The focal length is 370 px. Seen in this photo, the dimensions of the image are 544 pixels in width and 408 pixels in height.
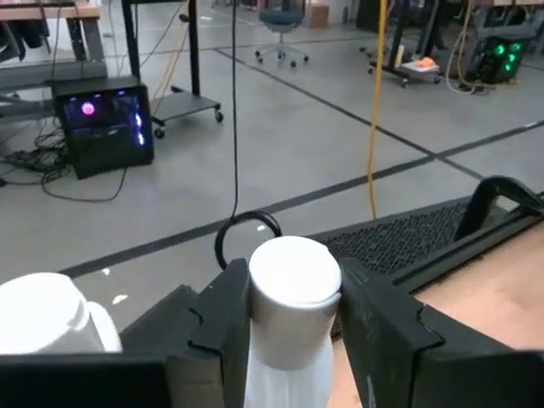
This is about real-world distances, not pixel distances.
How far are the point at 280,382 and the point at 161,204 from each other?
2018 millimetres

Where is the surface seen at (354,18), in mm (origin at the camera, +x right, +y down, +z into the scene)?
(1373, -3114, 6242)

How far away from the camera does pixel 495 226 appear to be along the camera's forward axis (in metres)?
0.418

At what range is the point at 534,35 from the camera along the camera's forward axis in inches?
169.30

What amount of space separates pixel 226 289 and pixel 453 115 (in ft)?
12.523

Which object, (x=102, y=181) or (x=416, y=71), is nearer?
(x=102, y=181)

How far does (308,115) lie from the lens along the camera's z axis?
10.590 ft

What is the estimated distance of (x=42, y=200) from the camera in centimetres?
201.2

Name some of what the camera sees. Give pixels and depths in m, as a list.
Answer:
- white bottle (289,306): 0.094 m

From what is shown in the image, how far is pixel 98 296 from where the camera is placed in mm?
1468

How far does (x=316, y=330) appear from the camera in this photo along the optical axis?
3.97 inches

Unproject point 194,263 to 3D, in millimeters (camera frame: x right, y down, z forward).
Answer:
(-356, 272, 1664)

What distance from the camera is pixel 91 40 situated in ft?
7.330

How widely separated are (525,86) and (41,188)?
493.2 centimetres

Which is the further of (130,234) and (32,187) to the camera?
(32,187)

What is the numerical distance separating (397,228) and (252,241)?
0.979m

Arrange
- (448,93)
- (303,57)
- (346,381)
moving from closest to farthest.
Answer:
(346,381) → (448,93) → (303,57)

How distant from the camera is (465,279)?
0.371 meters
